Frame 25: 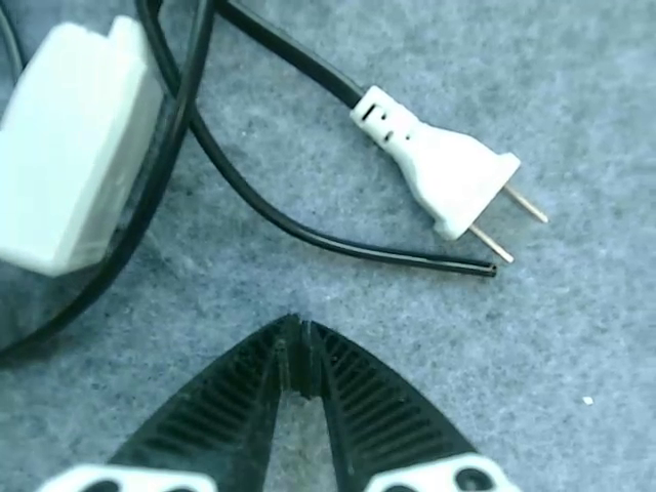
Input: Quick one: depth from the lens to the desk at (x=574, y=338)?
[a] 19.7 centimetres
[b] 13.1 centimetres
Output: b
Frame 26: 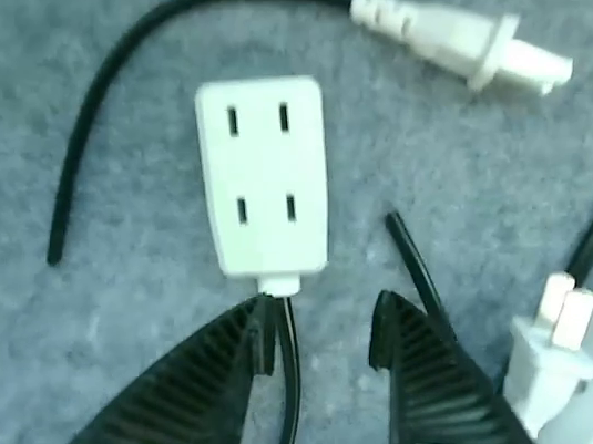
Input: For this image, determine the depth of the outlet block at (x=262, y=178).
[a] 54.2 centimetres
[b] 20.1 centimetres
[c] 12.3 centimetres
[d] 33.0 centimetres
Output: c
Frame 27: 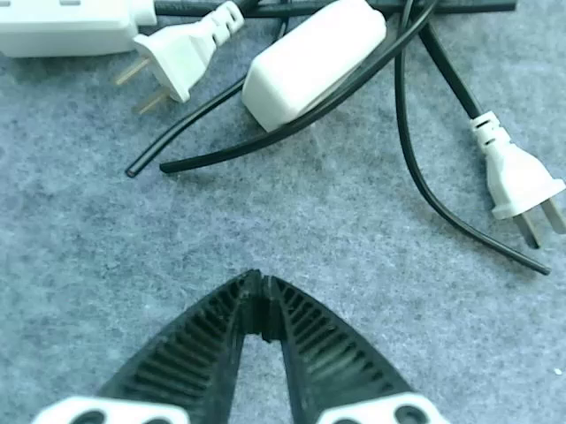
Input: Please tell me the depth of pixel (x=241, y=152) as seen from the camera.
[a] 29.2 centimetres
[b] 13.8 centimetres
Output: b
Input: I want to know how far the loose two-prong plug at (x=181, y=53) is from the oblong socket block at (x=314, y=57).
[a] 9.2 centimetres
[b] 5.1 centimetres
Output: b
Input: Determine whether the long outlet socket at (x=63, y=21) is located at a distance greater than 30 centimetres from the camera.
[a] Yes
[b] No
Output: b
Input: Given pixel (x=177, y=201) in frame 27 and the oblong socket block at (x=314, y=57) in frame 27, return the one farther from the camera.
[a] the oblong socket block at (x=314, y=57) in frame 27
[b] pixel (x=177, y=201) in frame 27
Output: b
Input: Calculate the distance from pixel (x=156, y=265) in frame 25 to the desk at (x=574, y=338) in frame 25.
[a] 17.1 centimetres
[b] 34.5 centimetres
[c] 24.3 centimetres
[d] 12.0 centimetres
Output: d
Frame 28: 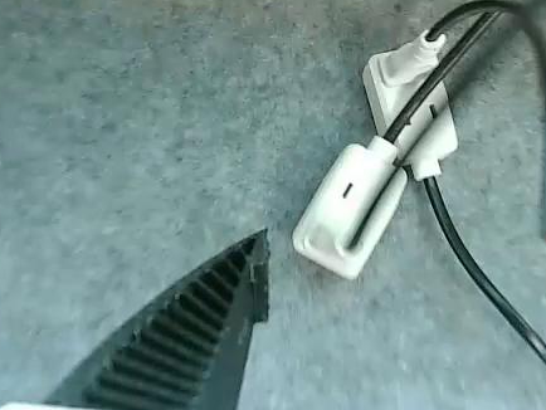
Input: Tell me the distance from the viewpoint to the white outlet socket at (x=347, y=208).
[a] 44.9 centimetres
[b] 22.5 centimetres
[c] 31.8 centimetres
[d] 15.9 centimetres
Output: b
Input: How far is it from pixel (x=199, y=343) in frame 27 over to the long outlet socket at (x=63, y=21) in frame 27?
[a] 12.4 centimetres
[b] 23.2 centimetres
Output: a
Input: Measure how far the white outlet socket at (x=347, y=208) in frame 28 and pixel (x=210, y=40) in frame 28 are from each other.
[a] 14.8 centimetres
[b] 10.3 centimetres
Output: b
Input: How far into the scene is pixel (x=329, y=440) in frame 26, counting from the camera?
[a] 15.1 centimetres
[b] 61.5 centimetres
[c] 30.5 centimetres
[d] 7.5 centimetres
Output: a
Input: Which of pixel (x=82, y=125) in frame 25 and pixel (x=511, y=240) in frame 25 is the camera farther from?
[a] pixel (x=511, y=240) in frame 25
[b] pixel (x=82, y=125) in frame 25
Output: a
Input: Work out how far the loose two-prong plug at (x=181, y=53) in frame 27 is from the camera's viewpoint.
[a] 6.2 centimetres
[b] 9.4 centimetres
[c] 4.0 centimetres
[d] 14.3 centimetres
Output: d
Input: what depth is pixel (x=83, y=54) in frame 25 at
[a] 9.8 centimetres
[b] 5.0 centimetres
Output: a
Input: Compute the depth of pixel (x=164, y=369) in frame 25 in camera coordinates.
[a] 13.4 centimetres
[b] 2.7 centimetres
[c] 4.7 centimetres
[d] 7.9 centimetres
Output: a
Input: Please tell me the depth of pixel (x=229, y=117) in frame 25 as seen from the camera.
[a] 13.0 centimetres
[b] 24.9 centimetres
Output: a
